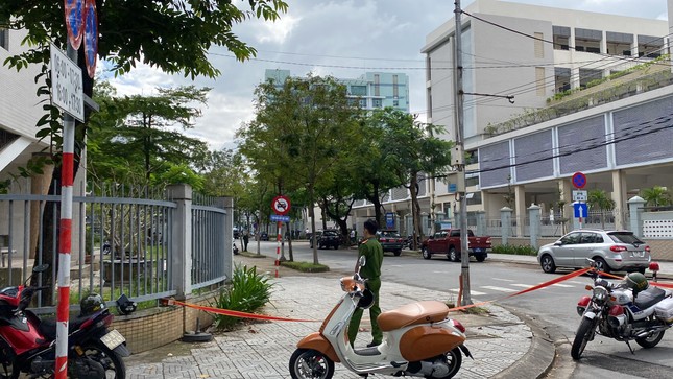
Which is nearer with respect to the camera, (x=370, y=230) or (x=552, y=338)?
(x=370, y=230)

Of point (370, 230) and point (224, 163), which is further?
point (224, 163)

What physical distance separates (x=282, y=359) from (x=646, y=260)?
15050 millimetres

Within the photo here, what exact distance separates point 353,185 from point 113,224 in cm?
3236

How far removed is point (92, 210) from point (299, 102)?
16.7 metres

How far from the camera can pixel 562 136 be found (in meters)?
36.5

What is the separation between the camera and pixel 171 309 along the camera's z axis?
7.73m

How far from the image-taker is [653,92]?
2903cm

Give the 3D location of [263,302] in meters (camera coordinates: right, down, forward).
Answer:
(-1.35, 2.09, 10.14)

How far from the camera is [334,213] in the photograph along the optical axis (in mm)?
51594

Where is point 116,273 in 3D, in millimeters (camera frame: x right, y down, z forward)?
(-2943, 1116, 7320)

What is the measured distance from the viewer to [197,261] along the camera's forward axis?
8.95 m

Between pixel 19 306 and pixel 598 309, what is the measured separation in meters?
6.73

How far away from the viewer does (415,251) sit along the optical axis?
119 ft

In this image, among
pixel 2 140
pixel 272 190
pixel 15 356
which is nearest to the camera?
pixel 15 356

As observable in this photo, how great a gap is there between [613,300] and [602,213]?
72.7 ft

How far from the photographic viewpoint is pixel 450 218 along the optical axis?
4447 cm

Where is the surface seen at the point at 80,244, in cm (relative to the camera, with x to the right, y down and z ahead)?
(-315, 68, 674)

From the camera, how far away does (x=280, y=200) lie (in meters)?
21.8

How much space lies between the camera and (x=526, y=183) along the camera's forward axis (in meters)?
40.5

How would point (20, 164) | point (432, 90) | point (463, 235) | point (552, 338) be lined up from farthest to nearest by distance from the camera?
point (432, 90)
point (20, 164)
point (463, 235)
point (552, 338)

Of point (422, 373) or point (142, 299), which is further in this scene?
point (142, 299)

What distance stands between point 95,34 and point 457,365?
468 centimetres
